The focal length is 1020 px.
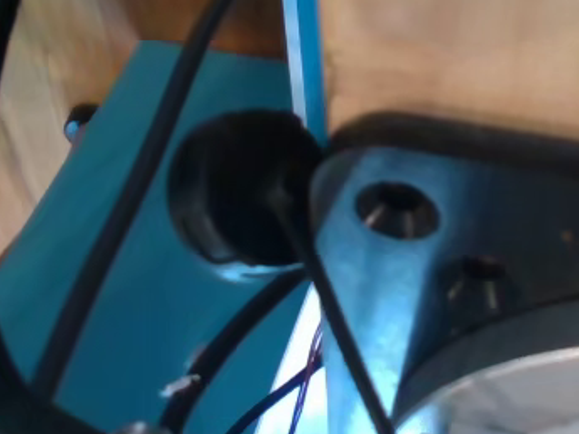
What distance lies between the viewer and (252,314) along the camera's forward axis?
0.236 metres

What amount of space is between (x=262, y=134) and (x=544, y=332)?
1.89 inches

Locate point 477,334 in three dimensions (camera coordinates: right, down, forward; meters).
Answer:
(0.026, 0.016, 0.141)

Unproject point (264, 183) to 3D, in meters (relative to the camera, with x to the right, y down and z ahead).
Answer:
(-0.004, -0.005, 0.145)

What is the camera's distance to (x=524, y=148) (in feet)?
0.406

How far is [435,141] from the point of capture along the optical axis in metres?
0.125

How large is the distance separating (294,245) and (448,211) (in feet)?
0.078

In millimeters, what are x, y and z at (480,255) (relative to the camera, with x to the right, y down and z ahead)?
(26, 5, 136)

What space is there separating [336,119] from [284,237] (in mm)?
22

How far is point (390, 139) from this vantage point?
0.416ft

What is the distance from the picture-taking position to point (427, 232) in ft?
0.447

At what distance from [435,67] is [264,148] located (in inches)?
1.32

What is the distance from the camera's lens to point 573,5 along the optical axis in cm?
10.9

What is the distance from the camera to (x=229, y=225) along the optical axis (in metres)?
0.144

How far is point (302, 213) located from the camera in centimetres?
14.5

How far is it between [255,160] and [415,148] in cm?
2.9

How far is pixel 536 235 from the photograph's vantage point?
0.130 meters

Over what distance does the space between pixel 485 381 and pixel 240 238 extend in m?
0.040
